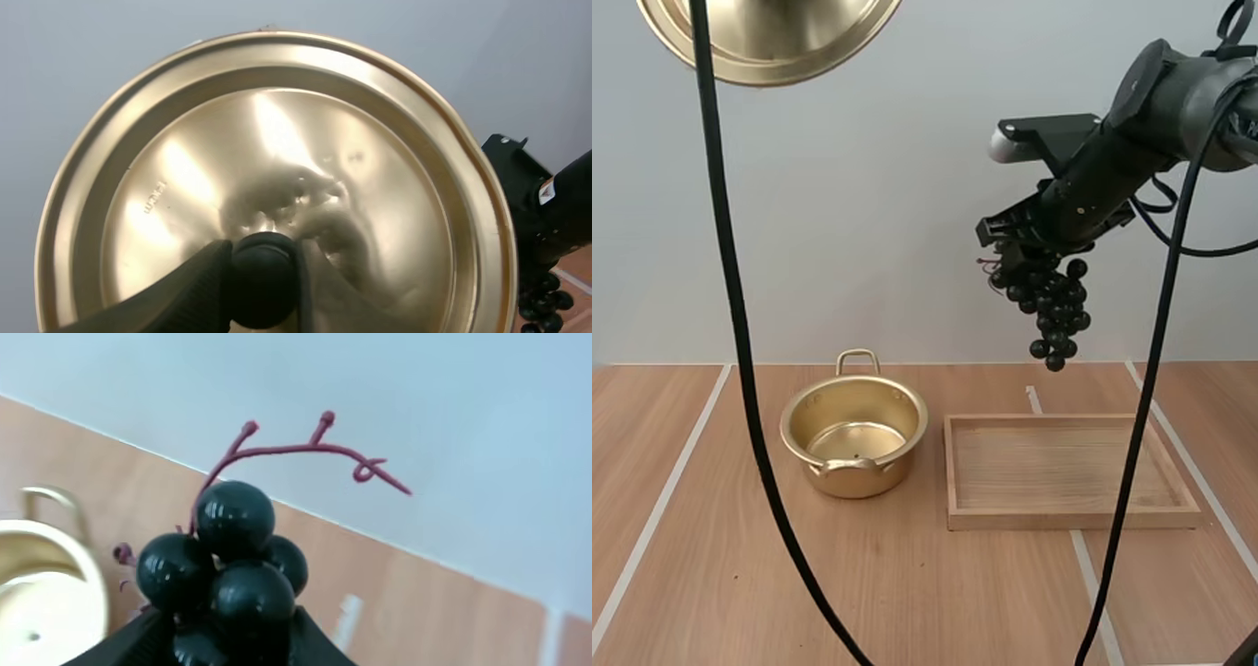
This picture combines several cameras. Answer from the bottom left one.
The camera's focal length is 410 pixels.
Q: How wide is the grapes at (235,530) from the gripper's point of view?
A: I'd put it at 2.1 cm.
